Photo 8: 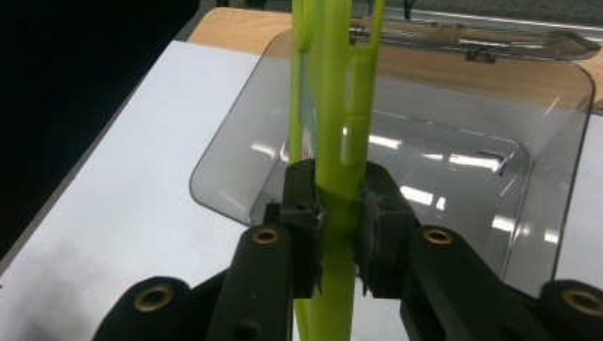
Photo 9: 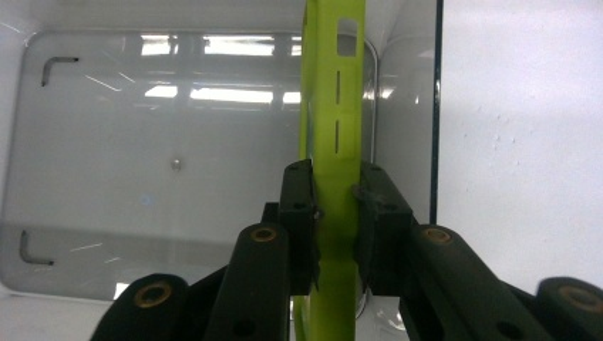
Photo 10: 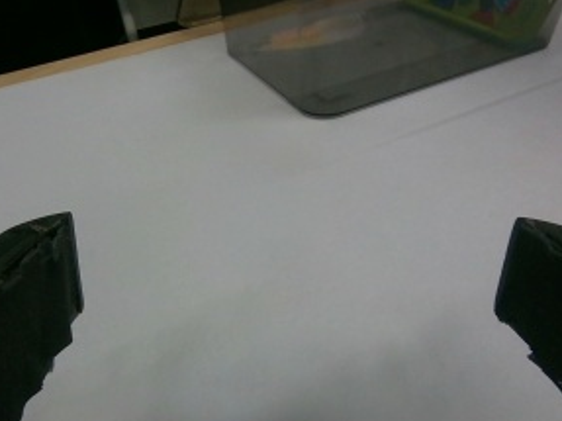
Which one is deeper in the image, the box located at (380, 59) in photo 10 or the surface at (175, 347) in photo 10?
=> box located at (380, 59) in photo 10
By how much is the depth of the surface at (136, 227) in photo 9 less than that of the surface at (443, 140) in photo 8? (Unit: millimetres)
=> 115
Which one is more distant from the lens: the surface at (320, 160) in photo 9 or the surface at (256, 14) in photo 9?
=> surface at (256, 14) in photo 9
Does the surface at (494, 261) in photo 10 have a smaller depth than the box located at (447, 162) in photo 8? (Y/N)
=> Y
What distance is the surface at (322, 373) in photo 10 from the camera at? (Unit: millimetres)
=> 155
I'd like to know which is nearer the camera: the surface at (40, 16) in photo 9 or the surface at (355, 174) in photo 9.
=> surface at (355, 174) in photo 9
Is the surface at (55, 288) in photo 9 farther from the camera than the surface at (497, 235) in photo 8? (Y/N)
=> N
